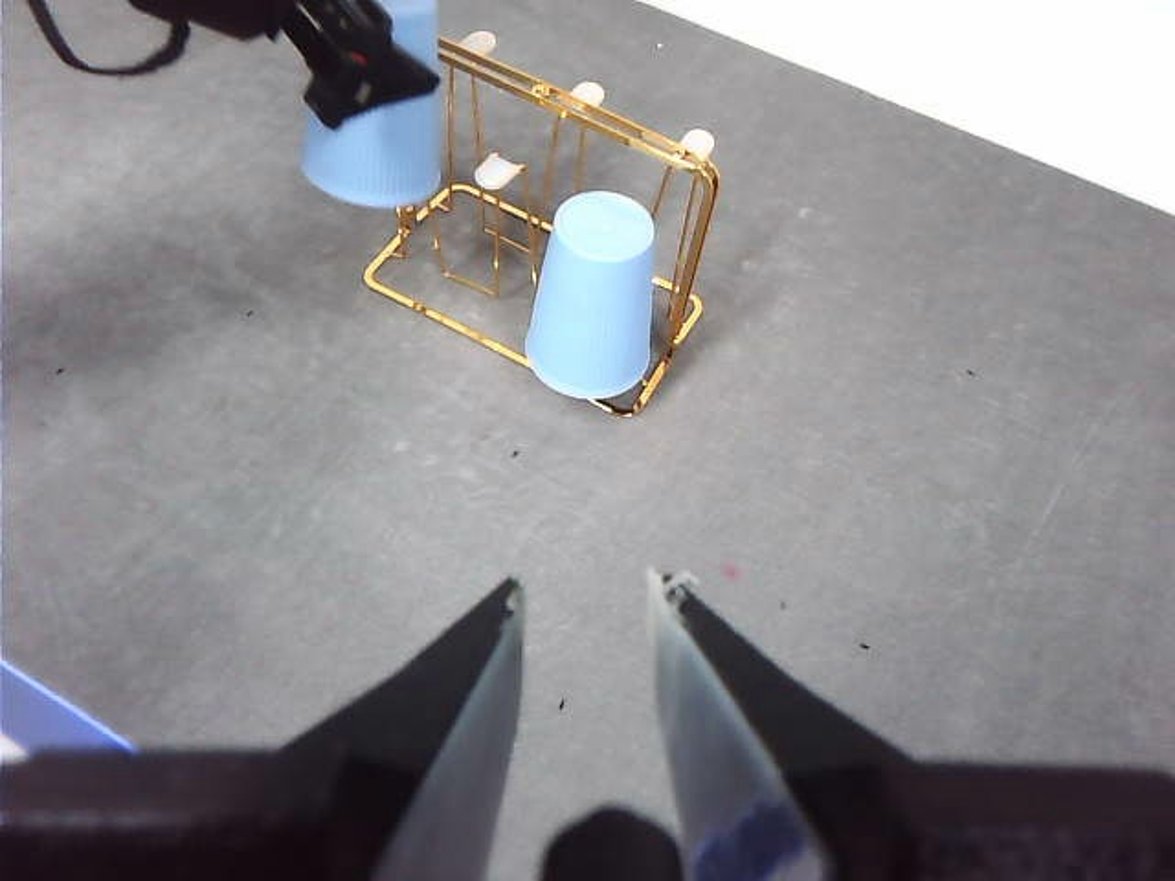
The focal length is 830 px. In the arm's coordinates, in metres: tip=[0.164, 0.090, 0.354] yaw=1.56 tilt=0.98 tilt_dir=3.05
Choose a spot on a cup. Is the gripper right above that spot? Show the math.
Cup: at (590, 349)
Spot straight below the gripper: (505, 877)
Error right in the image ≈ 0.025 m
Error up in the image ≈ 0.267 m
Image right, in the arm's axes = (cos(yaw), sin(yaw)) = (cos(1.56), sin(1.56)) = (0.011, 1.000)
Image up, in the arm's axes = (-sin(yaw), cos(yaw)) = (-1.000, 0.011)
Move = error right * image right + error up * image up = 0.025 * (0.011, 1.000) + 0.267 * (-1.000, 0.011) = (-0.267, 0.028) m
Goal = tip + move = (0.164, 0.090) + (-0.267, 0.028) = (-0.103, 0.118) m
Length of the move = sqrt((-0.267)^2 + 0.028^2) = 0.268 m
Lined up (within 0.02 m)? 0.268 >= 0.02, so no
